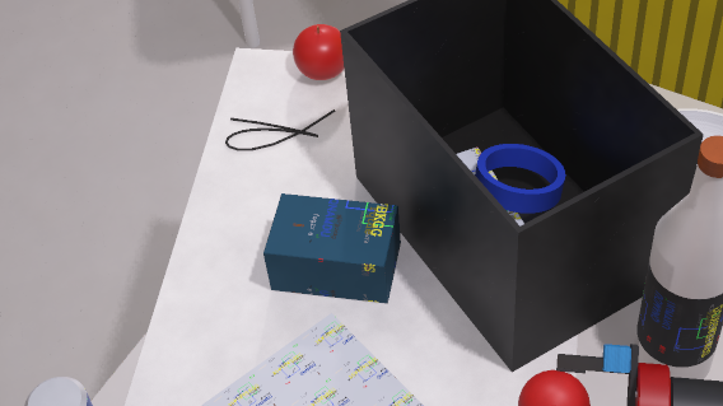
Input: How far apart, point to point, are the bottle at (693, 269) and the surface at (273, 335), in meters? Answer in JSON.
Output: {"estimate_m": 0.432}
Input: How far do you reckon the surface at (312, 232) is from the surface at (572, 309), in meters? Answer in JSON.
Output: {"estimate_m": 0.269}
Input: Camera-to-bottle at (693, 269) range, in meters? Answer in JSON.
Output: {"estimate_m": 1.008}
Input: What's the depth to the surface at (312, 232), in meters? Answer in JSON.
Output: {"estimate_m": 1.221}
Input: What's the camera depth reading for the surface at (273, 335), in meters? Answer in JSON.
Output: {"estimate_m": 1.223}
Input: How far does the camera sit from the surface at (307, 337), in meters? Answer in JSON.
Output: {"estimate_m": 1.181}
